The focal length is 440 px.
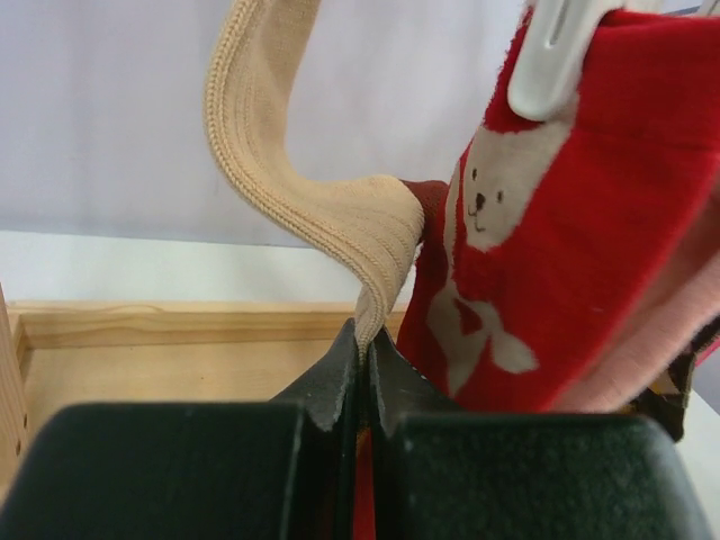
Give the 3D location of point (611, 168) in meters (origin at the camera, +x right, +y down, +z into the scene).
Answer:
(0.050, -0.021, 0.089)

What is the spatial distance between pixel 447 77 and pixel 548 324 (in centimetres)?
55.7

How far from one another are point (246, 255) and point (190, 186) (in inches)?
4.53

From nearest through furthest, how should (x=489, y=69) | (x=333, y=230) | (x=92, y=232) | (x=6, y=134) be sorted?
(x=333, y=230) < (x=6, y=134) < (x=92, y=232) < (x=489, y=69)

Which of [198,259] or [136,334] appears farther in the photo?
[198,259]

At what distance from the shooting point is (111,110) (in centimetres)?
47.5

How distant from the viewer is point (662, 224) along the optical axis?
8.3 centimetres

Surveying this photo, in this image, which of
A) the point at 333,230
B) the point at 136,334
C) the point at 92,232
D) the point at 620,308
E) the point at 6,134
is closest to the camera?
the point at 620,308

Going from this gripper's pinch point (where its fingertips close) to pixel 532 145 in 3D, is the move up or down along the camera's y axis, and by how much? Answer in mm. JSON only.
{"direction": "up", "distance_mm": 47}

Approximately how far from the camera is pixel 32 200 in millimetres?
502

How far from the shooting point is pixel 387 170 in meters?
0.65

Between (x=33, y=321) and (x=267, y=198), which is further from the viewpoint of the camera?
(x=33, y=321)

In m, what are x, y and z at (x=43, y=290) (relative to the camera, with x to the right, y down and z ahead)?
(-0.334, 0.020, 0.451)

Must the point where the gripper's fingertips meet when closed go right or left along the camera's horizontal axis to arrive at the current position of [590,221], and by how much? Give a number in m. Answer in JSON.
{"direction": "right", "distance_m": 0.049}

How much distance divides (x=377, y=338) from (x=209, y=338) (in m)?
0.38

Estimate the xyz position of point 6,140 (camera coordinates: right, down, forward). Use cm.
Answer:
(-37.9, -13.9, 45.8)

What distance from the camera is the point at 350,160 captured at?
619 mm

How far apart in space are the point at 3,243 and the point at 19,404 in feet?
0.88

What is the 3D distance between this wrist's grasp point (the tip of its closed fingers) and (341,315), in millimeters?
356

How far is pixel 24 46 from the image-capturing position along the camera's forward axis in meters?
0.42

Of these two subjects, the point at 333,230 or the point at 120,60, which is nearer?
the point at 333,230

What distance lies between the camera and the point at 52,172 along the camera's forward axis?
0.49m

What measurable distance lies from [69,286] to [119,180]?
0.14m

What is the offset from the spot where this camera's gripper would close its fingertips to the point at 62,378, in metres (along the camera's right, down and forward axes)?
(-0.264, 0.075, 0.231)

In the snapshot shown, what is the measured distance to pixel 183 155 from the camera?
535mm

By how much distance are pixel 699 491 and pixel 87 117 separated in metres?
0.83

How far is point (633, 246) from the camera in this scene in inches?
3.44
